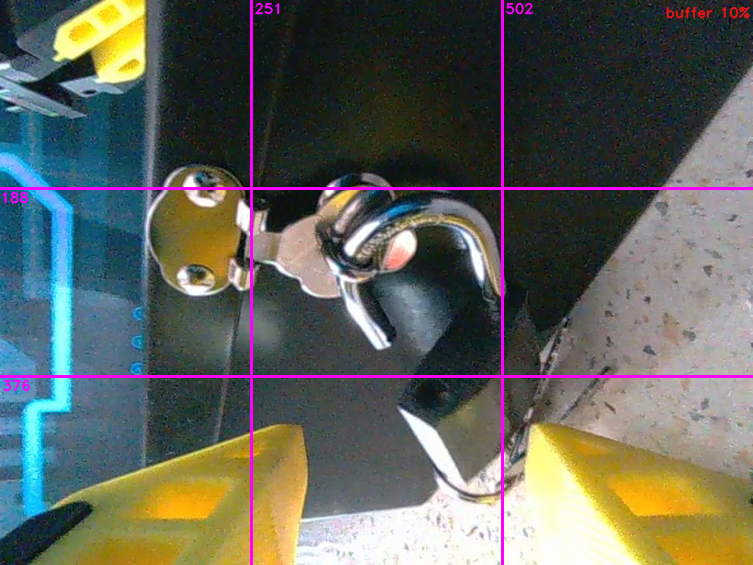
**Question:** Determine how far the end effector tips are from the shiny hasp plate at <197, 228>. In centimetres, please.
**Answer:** 5.5 cm.

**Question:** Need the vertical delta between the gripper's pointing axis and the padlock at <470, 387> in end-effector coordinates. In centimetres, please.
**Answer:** Up 1.4 cm.

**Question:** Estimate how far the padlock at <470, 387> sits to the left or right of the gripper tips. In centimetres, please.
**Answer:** Right 1.0 cm.

